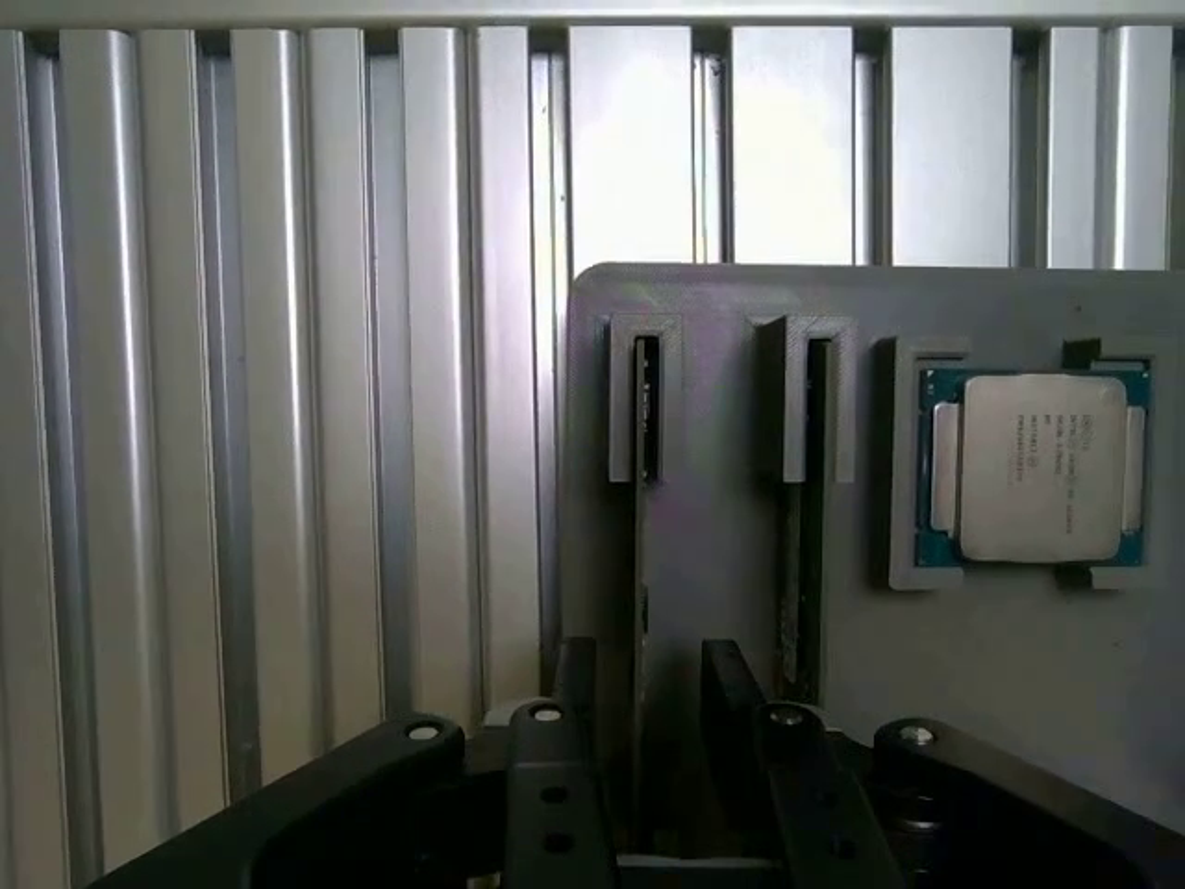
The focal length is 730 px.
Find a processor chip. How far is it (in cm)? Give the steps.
Position in the image: (1043, 434)
Edge pixels: (1038, 561), (1046, 374)
Size in pixels = sqrt((1046 - 1038)^2 + (561 - 374)^2) = 187 px
Physical size: about 4.2 cm
Distance = focal length * physical size / size in pixels = 730 * 4.2 / 187 = 16.4 cm
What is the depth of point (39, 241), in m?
0.177
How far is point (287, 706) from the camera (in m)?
0.182
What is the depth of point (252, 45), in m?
0.175
